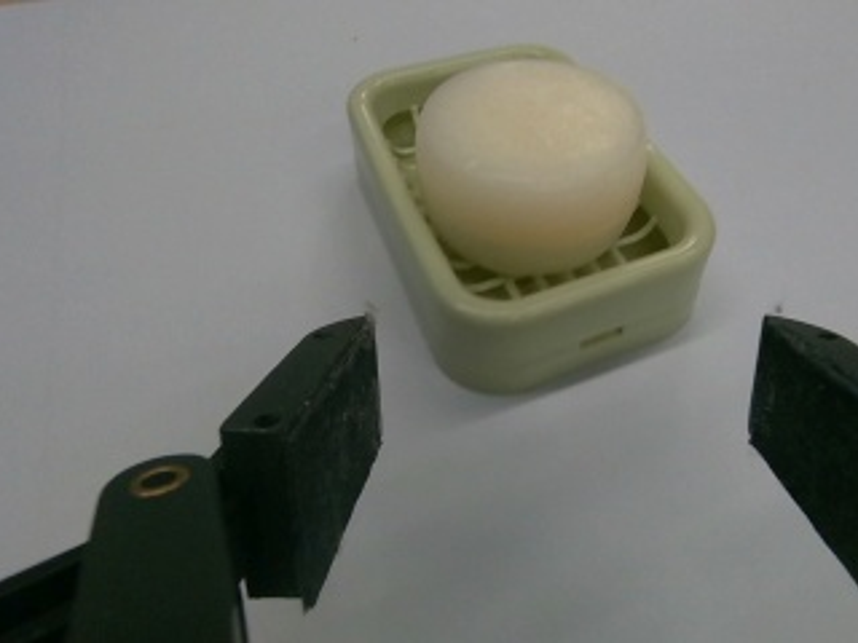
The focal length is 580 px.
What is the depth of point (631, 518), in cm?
14.6
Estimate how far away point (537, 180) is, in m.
0.151
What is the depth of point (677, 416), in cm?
16.3
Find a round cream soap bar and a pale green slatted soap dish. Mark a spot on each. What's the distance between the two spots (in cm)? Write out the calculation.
Round cream soap bar: pixel (532, 159), depth ~ 15.2 cm
Pale green slatted soap dish: pixel (567, 328), depth ~ 15.3 cm
Difference in the image plane ~ 4.5 cm
Depth difference = 15.3 - 15.2 = 0.1 cm
Distance = sqrt(difference in the image plane**2 + depth difference**2) = sqrt(4.5**2 + 0.1**2) = 4.5 cm
